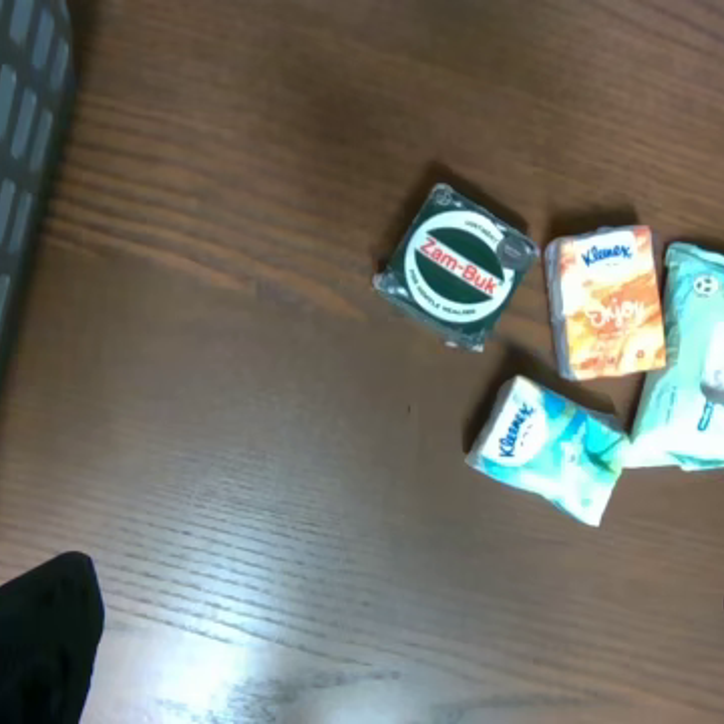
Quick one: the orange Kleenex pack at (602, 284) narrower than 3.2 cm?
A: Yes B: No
B
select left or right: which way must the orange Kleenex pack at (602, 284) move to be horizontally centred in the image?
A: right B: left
B
